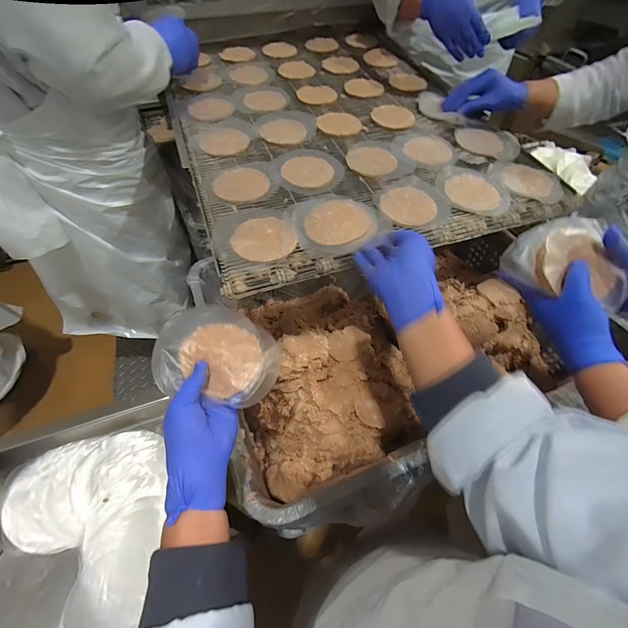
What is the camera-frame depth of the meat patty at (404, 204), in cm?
49.8
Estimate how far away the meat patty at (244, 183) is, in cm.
51.6
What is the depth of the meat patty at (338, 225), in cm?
45.5
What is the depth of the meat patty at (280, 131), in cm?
60.8
